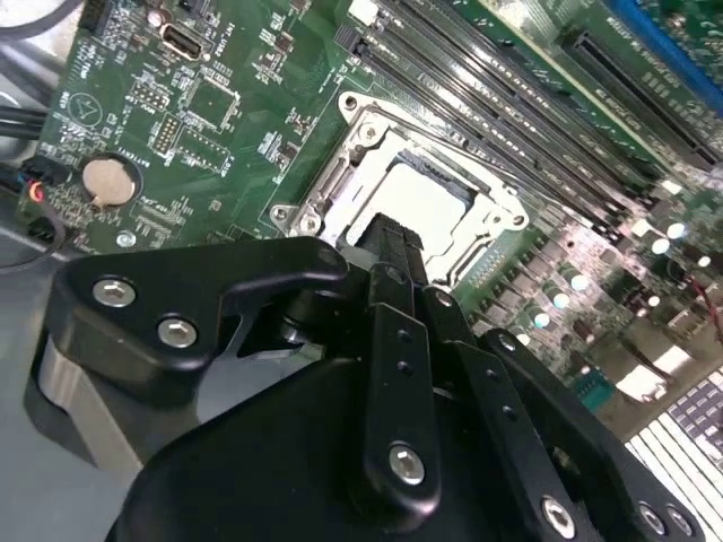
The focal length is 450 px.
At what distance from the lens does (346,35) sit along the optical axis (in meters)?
0.155

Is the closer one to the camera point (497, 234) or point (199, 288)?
point (199, 288)

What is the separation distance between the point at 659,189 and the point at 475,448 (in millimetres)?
172

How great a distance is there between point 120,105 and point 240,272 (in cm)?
12.5

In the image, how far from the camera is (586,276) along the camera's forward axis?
0.230 metres

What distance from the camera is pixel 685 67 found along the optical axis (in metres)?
0.178

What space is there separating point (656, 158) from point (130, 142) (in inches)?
8.10

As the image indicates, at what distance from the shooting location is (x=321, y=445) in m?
0.070

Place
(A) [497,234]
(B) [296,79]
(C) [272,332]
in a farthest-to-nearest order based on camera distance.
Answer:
(A) [497,234]
(B) [296,79]
(C) [272,332]

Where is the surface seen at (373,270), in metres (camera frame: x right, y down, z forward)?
(0.004, 0.001, 0.125)

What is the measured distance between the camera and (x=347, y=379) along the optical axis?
0.086 m

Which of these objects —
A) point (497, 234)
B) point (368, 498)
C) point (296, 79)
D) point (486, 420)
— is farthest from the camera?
point (497, 234)

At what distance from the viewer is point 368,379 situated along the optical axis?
0.079 metres

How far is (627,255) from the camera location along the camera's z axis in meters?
0.225

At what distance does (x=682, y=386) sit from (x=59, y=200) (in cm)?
30.8

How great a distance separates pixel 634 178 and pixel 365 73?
0.426 feet

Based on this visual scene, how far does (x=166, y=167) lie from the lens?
187 millimetres

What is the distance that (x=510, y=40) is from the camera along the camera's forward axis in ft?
0.507

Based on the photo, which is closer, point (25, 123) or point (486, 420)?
point (486, 420)

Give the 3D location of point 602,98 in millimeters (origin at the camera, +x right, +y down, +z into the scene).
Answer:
(103, -71, 187)

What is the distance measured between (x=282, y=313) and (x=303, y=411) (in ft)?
0.124

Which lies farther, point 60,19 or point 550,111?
point 550,111

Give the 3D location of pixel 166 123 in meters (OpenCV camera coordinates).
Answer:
(-0.078, -0.058, 0.179)
